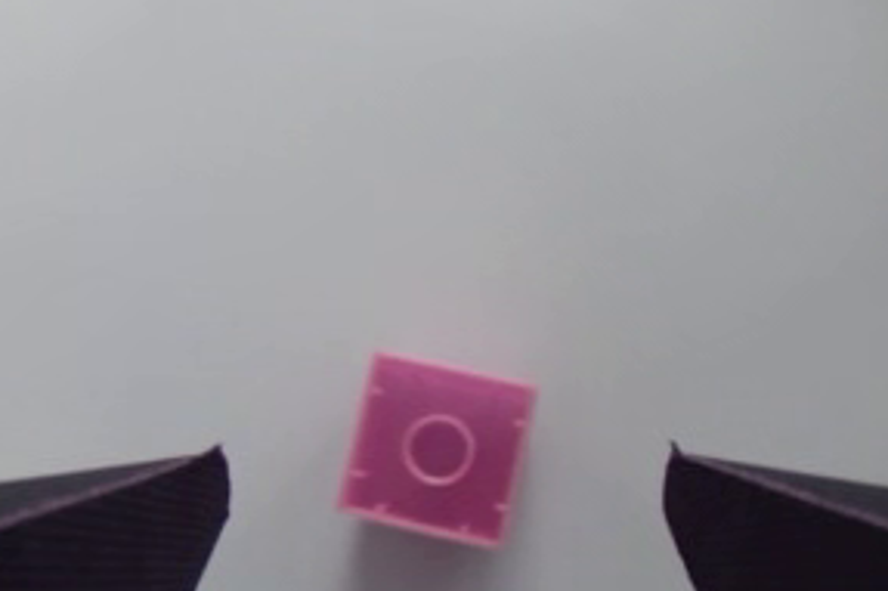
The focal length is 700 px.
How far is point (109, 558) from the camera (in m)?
0.071
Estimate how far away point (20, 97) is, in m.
0.181
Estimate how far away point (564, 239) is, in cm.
16.0
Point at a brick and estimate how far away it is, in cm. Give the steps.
Position in the image: (440, 440)
Endpoints: (356, 429), (518, 470)
Size in pixels = sqrt((518 - 356)**2 + (470 - 429)**2) = 167 px
Real size ~ 3.1 cm
Distance from the camera = focal length * real size / size in pixels = 700 * 3.1 / 167 = 13.0 cm
